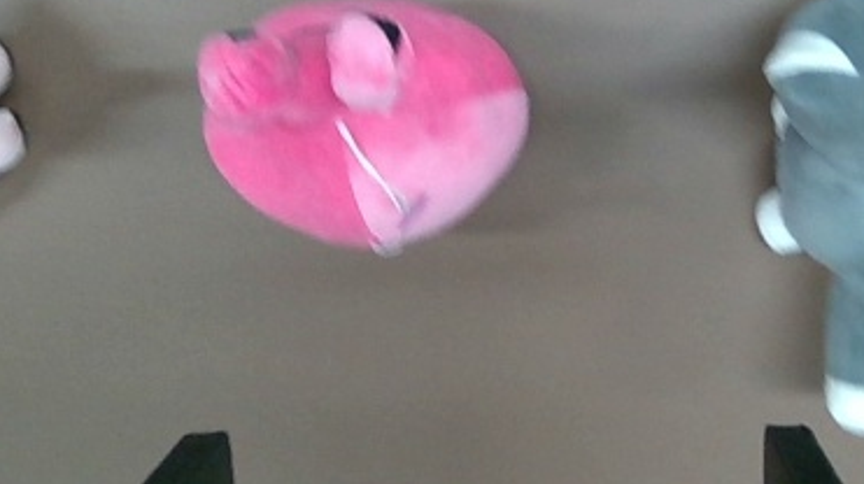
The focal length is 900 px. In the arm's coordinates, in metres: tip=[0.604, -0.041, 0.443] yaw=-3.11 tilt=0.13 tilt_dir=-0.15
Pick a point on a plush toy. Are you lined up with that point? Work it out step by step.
Plush toy: pixel (364, 119)
Spot straight below the gripper: (620, 145)
Error right in the image ≈ -0.120 m
Error up in the image ≈ 0.033 m
Image right, in the arm's axes = (cos(yaw), sin(yaw)) = (cos(-3.11), sin(-3.11)) = (-1.000, -0.032)
Image up, in the arm's axes = (-sin(yaw), cos(yaw)) = (0.032, -1.000)
Move = error right × image right + error up × image up = -0.120 × (-1.000, -0.032) + 0.033 × (0.032, -1.000) = (0.121, -0.029) m
Target = tip + move = (0.604, -0.041) + (0.121, -0.029) = (0.725, -0.070) m
Length of the move = √(0.121² + (-0.029)²) = 0.124 m
Lined up (within 0.02 m)? 0.124 ≥ 0.02, so no
